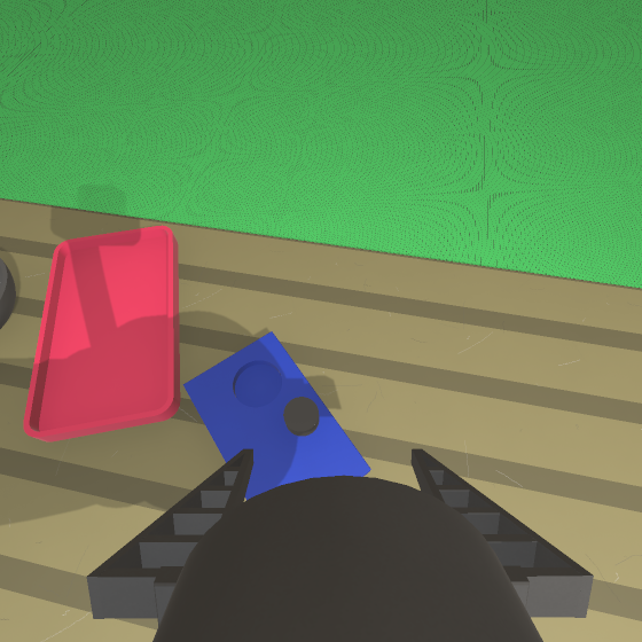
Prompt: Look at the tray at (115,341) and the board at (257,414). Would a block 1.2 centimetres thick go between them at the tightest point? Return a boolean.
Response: false

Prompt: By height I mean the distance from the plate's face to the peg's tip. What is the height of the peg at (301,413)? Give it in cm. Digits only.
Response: 1.2

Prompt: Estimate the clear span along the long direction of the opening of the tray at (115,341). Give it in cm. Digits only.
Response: 16.1

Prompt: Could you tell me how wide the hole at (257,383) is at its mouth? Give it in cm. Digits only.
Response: 3.4

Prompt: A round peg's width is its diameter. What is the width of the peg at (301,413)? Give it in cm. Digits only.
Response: 2.2

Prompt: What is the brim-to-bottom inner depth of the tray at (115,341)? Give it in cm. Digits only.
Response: 1.0

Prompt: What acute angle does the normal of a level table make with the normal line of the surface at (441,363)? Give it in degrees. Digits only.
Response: 0

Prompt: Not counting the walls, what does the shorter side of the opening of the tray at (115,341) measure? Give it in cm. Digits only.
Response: 9.0

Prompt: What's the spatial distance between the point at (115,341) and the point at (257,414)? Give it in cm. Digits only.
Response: 12.8

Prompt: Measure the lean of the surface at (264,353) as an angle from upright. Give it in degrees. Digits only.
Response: 90

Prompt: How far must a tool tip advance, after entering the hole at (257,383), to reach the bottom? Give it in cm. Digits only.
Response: 0.7

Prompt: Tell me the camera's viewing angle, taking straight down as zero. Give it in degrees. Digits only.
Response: 29

